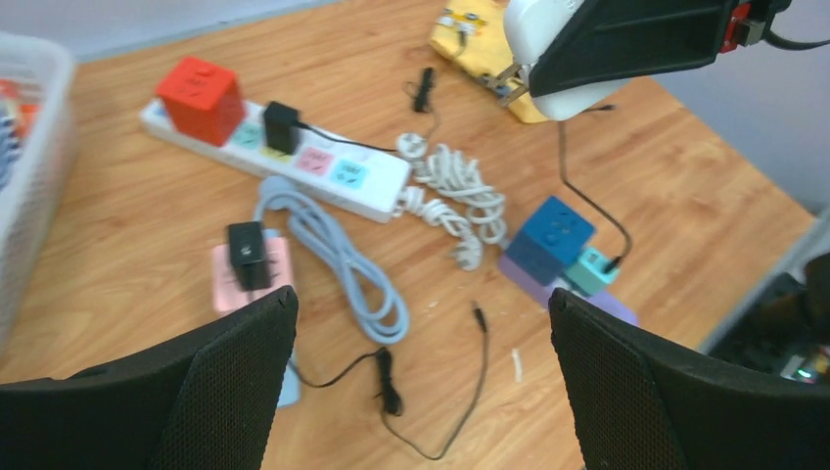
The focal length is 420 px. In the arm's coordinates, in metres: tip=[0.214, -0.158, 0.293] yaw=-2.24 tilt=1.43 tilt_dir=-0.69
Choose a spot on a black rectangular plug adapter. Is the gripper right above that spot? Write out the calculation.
Black rectangular plug adapter: at (246, 239)
Spot straight below the gripper: (369, 418)
Gap right in the picture ≈ -0.106 m
Gap up in the picture ≈ 0.096 m
Picture right, in the arm's axes = (cos(yaw), sin(yaw)) = (cos(-2.24), sin(-2.24)) = (-0.620, -0.784)
Picture up, in the arm's axes = (-sin(yaw), cos(yaw)) = (0.784, -0.620)
Move = gap right × picture right + gap up × picture up = -0.106 × (-0.620, -0.784) + 0.096 × (0.784, -0.620) = (0.141, 0.024) m
Target = tip + move = (0.214, -0.158) + (0.141, 0.024) = (0.355, -0.134) m
Length of the move = √(0.141² + 0.024²) = 0.143 m
Lined up (within 0.02 m)? 0.143 ≥ 0.02, so no
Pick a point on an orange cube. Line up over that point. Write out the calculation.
Orange cube: at (197, 90)
Spot straight below the gripper: (369, 418)
Gap right in the picture ≈ -0.204 m
Gap up in the picture ≈ 0.280 m
Picture right, in the arm's axes = (cos(yaw), sin(yaw)) = (cos(-2.24), sin(-2.24)) = (-0.620, -0.784)
Picture up, in the arm's axes = (-sin(yaw), cos(yaw)) = (0.784, -0.620)
Move = gap right × picture right + gap up × picture up = -0.204 × (-0.620, -0.784) + 0.280 × (0.784, -0.620) = (0.346, -0.014) m
Target = tip + move = (0.214, -0.158) + (0.346, -0.014) = (0.560, -0.172) m
Length of the move = √(0.346² + (-0.014)²) = 0.346 m
Lined up to begin with (within 0.02 m)? 0.346 ≥ 0.02, so no
